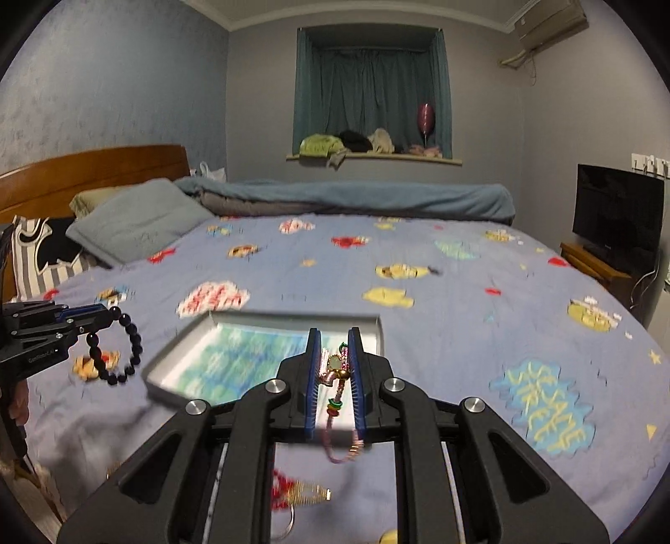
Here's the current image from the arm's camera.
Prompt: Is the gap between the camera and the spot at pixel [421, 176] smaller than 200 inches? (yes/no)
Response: Yes.

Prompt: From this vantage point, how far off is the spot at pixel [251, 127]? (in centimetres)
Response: 211.8 centimetres.

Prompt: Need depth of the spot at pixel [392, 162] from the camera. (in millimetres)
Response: 2104 millimetres.

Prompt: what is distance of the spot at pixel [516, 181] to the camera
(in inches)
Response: 75.0 inches.

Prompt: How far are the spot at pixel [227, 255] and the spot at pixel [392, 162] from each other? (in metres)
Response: 1.856 metres.

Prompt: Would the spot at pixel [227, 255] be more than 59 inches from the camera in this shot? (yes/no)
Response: No.

